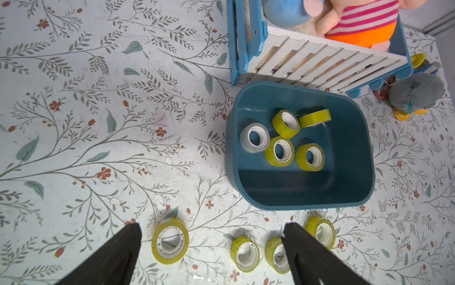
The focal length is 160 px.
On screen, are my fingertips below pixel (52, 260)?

No.

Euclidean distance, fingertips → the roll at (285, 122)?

About 25.3 centimetres.

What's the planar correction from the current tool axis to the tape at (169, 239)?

Move the gripper 6.5 centimetres left and 12.9 centimetres down.

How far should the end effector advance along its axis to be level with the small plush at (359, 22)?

Still 24.4 centimetres.

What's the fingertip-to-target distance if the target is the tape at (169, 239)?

Looks like 16.4 centimetres.

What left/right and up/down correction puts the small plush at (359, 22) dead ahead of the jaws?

It needs 22.9 centimetres right and 13.1 centimetres up.

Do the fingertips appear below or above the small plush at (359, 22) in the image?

In the image, the fingertips are below the small plush at (359, 22).

